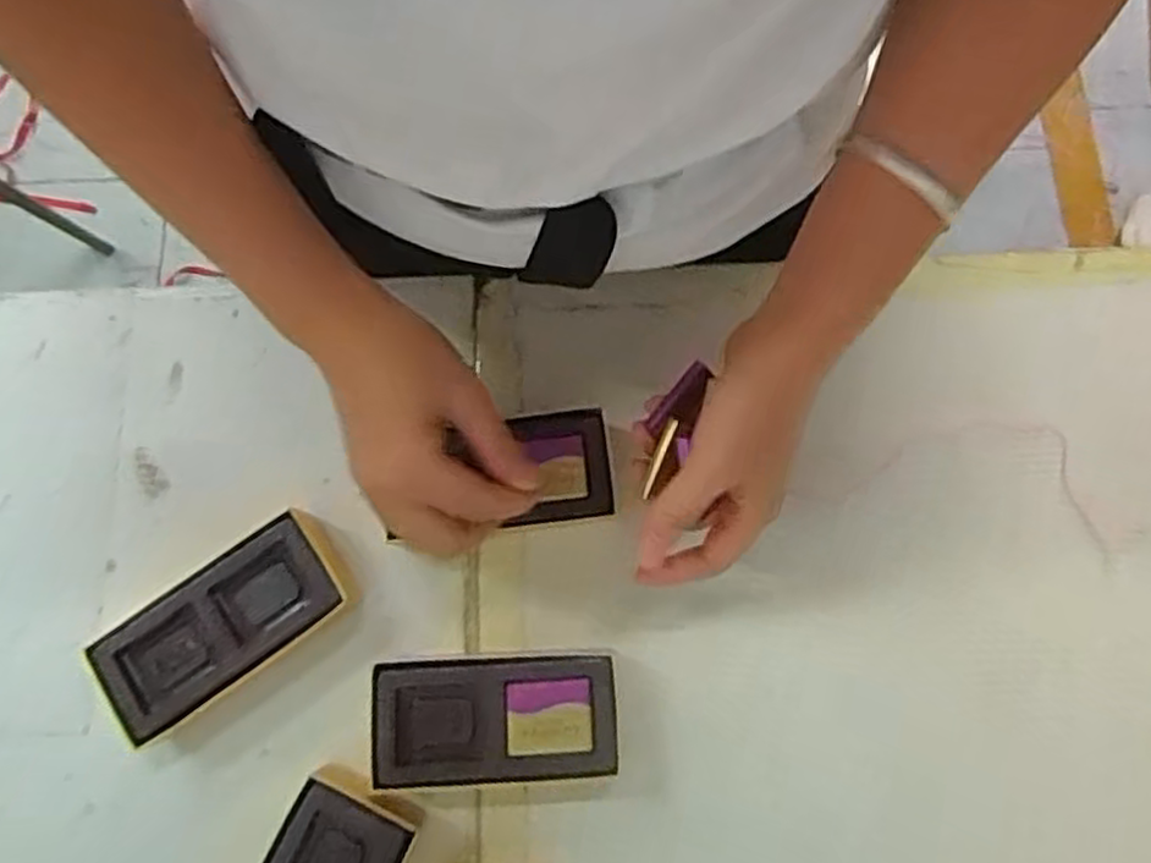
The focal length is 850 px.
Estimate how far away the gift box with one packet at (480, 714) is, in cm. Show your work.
Edge pixels: (371, 728), (616, 714)
Actual size ≈ 11.7 cm
Size in the image = sqrt((616 - 371)^2 + (728 - 714)^2) = 245 px
Distance from the camera = focal length * actual size / size in the image = 850 * 11.7 / 245 = 40.6 cm
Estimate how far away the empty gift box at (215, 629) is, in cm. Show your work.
Edge pixels: (105, 700), (332, 547)
Actual size ≈ 13.4 cm
Size in the image = sqrt((332 - 105)^2 + (700 - 547)^2) = 274 px
Distance from the camera = focal length * actual size / size in the image = 850 * 13.4 / 274 = 41.6 cm
